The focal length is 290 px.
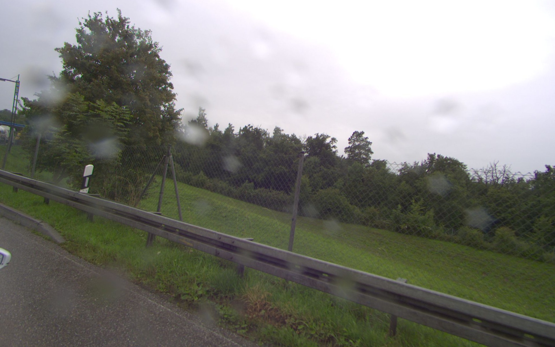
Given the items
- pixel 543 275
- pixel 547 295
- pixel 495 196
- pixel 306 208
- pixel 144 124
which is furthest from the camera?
pixel 495 196

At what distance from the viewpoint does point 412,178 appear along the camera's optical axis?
5911 centimetres

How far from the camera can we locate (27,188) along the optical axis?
21.8 feet

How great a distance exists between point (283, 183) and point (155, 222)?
42.0 metres

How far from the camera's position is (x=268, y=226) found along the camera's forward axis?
3679cm

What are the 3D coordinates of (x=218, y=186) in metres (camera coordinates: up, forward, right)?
(-1.02, 58.70, -12.30)

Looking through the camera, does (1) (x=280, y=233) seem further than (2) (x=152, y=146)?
Yes

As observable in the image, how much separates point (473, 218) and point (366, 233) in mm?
24831

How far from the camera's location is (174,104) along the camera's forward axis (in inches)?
727

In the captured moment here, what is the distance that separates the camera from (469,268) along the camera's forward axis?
30.7 metres

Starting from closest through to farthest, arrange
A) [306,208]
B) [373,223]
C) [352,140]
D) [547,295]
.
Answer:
[547,295]
[373,223]
[306,208]
[352,140]

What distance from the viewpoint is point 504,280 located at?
28749 millimetres

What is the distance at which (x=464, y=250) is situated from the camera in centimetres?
3320

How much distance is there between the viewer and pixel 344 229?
40.2 meters

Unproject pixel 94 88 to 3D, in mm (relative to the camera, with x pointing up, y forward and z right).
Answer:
(4809, 15374, -9916)

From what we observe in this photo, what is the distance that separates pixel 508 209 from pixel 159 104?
5508cm

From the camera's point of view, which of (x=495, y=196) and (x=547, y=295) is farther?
(x=495, y=196)

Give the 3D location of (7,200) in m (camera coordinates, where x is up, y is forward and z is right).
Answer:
(-0.44, 6.81, -6.49)

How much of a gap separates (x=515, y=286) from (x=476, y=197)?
32.4 metres

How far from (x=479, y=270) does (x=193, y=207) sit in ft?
125

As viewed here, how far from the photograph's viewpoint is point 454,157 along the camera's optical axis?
6350 centimetres

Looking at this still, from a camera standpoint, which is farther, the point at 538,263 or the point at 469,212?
the point at 469,212

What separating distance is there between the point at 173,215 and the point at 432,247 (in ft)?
115
